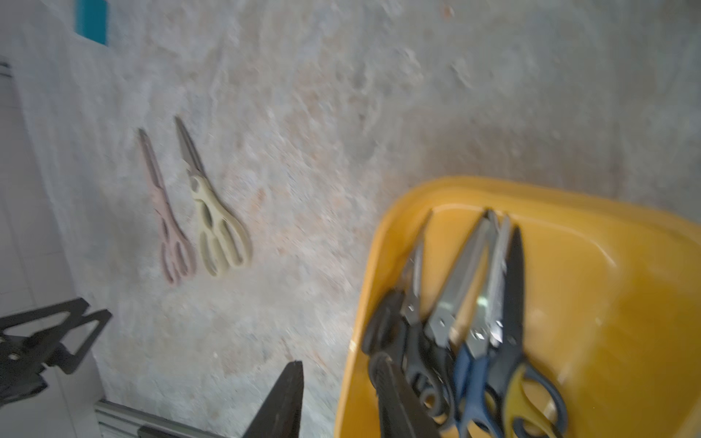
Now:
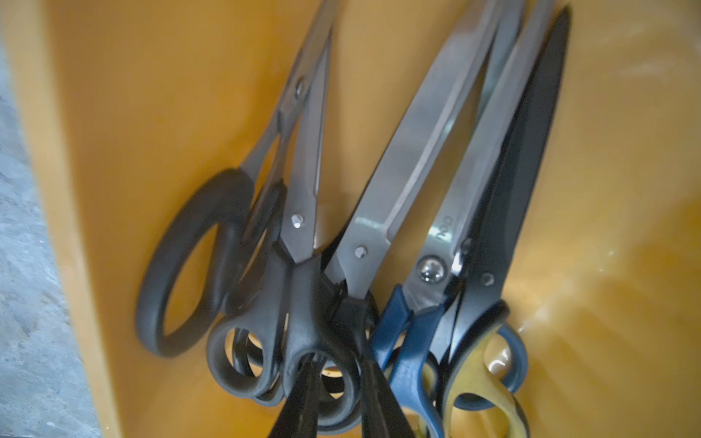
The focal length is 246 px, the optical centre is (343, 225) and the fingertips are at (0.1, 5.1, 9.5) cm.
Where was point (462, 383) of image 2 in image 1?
[511, 406]
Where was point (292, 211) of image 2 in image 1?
[410, 302]
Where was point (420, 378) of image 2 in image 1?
[483, 399]
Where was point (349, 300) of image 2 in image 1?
[437, 347]
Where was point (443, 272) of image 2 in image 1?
[485, 334]
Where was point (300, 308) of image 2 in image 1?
[415, 347]
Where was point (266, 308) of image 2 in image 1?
[400, 346]
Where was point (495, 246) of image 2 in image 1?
[512, 324]
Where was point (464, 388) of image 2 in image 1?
[514, 411]
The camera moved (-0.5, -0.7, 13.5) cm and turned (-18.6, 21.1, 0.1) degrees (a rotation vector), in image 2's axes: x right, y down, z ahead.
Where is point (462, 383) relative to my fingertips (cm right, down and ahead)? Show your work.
Same point in image 1: (511, 406)
Lens distortion: small, but non-square pixels can throw off triangulation
Depth ≈ 10.2 cm
Right of the camera ≈ 5.0 cm
Down from the camera ≈ 6.1 cm
From the fingertips = (right, down, depth) - fingertips = (5.0, 6.1, 10.2) - (0.1, 5.1, 9.5) = (4.9, 1.0, 0.7) cm
If I closed now, would that point be between the fingertips? maybe
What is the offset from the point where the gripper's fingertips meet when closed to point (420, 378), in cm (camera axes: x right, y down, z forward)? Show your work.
Same point in image 1: (483, 399)
Lens distortion: small, but non-square pixels can throw off triangulation
Depth ≈ 9.8 cm
Right of the camera ≈ 3.1 cm
Down from the camera ≈ 5.7 cm
From the fingertips = (right, down, depth) - fingertips = (3.1, 5.7, 9.8) - (0.1, 5.1, 9.5) = (3.0, 0.6, 0.3) cm
If I closed now, would that point be between the fingertips? maybe
